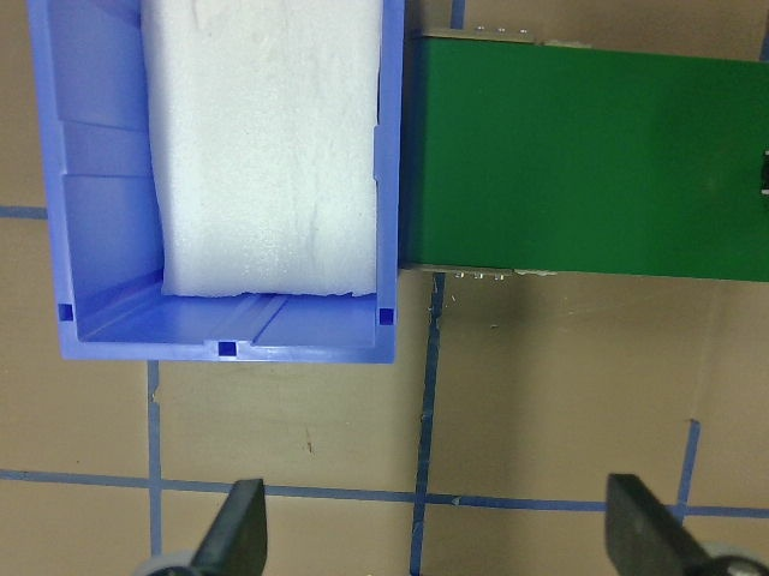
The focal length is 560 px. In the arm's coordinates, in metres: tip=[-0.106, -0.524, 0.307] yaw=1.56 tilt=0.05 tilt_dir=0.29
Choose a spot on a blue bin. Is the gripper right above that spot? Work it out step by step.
Blue bin: pixel (115, 317)
Spot straight below the gripper: (399, 299)
Offset right in the image ≈ -0.192 m
Offset up in the image ≈ 0.011 m (as if seen from straight overhead; perspective puts the point's pixel below the landing spot)
Image right, in the arm's axes = (cos(yaw), sin(yaw)) = (cos(1.56), sin(1.56)) = (0.011, 1.000)
Image up, in the arm's axes = (-sin(yaw), cos(yaw)) = (-1.000, 0.011)
Move = offset right × image right + offset up × image up = -0.192 × (0.011, 1.000) + 0.011 × (-1.000, 0.011) = (-0.013, -0.192) m
Goal = tip + move = (-0.106, -0.524) + (-0.013, -0.192) = (-0.119, -0.716) m
Length of the move = √((-0.013)² + (-0.192)²) = 0.192 m
Lined up (within 0.02 m)? 0.192 ≥ 0.02, so no
